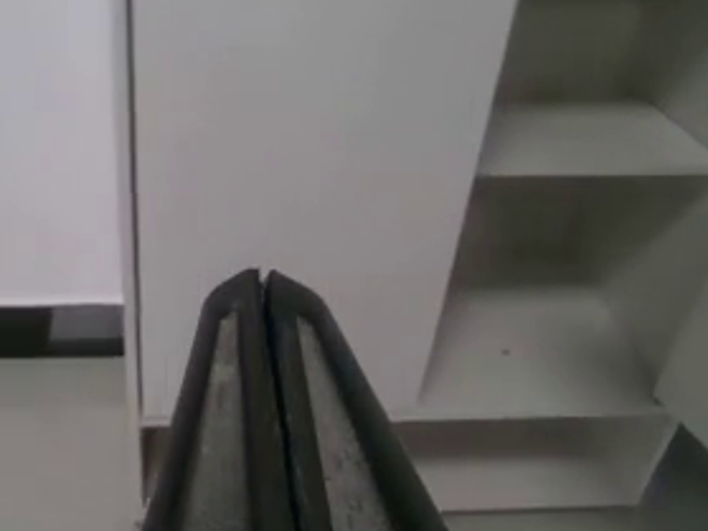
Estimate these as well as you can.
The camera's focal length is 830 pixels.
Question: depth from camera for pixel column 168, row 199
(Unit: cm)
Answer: The distance from the camera to pixel column 168, row 199 is 47cm.

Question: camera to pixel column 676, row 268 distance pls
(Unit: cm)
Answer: From the lens, pixel column 676, row 268 is about 66cm away.

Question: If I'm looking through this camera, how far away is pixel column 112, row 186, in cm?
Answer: From where the picture was taken, pixel column 112, row 186 is about 68cm away.

